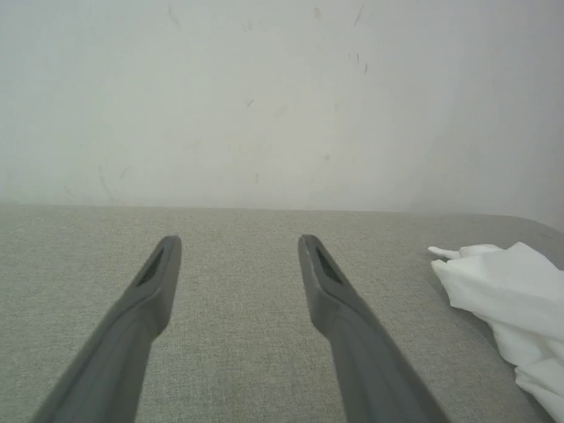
Query: How far apart, point to point, are the garment seen at (554, 325) and the spot at pixel (365, 340)?
Result: Approximately 0.243 meters.
Query: Is the garment seen at (554, 325) farther from the camera than the spot at pixel (258, 52), or is it the other way around?
Result: That's the spot at pixel (258, 52).
Query: Give the depth of the spot at pixel (365, 340) relative to the camera.
Result: 0.067 meters or so.
Query: Let me check the distance from the spot at pixel (48, 364) to the spot at pixel (508, 306).
Result: Approximately 0.332 meters.
